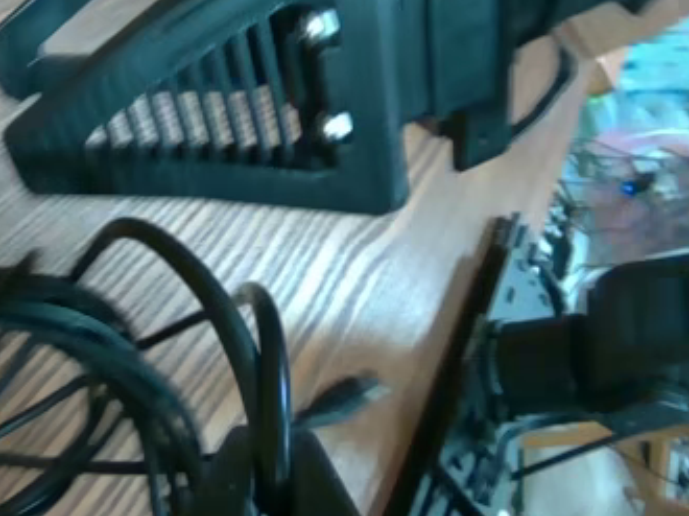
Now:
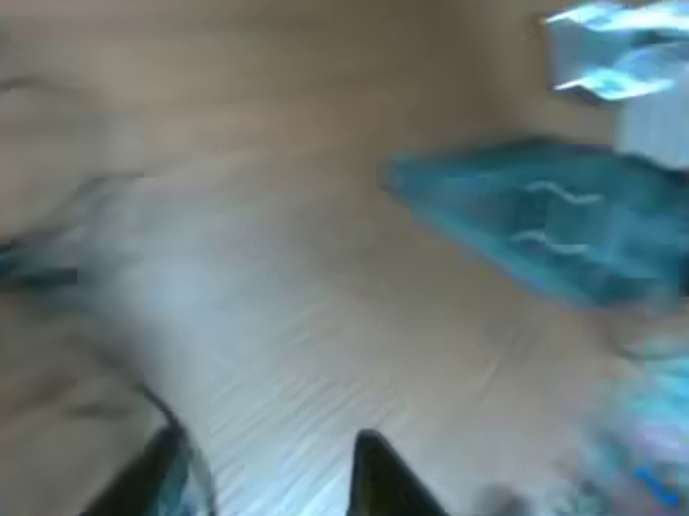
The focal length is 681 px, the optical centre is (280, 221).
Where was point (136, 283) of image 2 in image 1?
hidden
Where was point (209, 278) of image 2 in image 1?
hidden
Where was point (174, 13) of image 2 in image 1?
out of view
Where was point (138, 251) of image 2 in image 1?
hidden
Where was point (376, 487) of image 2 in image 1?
on the gripper
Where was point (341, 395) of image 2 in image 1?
hidden
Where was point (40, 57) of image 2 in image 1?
out of view
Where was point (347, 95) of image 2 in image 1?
out of view
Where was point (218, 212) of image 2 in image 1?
out of view
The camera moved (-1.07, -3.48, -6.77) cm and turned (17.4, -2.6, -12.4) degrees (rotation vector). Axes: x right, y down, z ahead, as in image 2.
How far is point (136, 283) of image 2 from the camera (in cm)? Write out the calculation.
In image 1: hidden, so can't triangulate
Estimated depth: about 38.7 cm
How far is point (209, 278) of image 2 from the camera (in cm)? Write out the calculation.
In image 1: hidden, so can't triangulate
Estimated depth: about 42.8 cm
